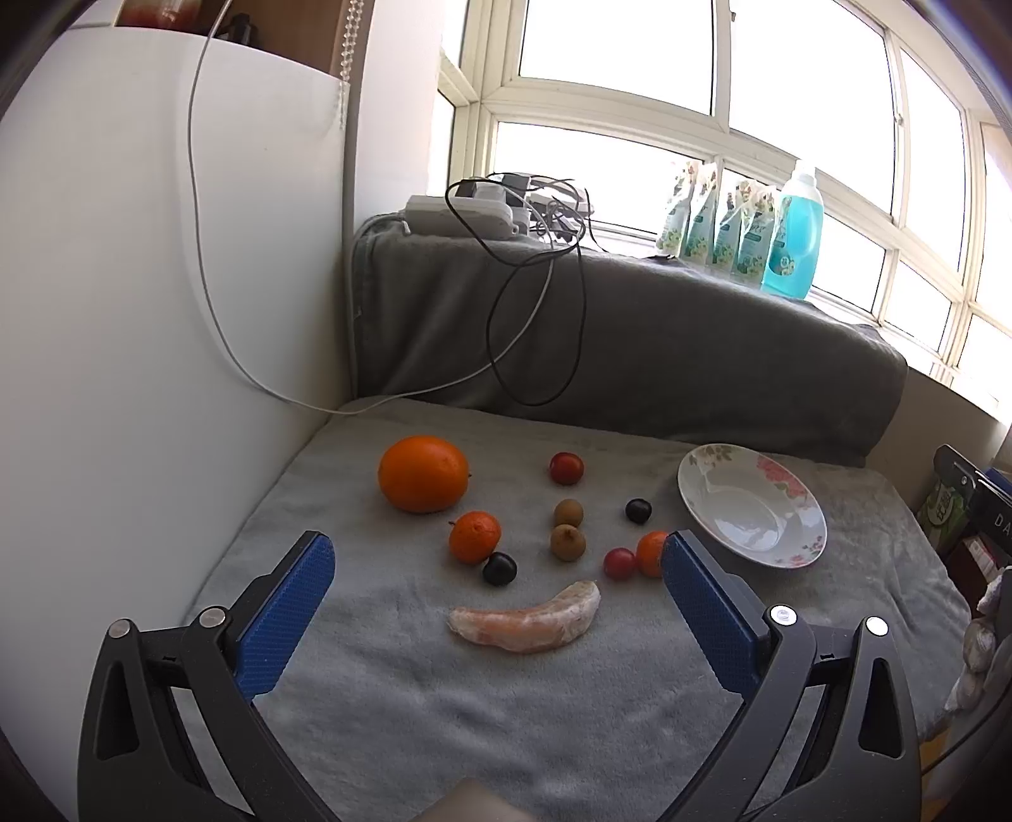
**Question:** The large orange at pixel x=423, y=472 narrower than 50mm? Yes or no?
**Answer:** No.

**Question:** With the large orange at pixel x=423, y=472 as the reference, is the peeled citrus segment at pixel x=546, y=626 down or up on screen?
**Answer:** down

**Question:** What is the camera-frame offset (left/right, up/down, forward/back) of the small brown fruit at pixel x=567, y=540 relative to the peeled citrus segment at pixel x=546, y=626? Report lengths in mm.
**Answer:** right by 23 / up by 35 / forward by 68

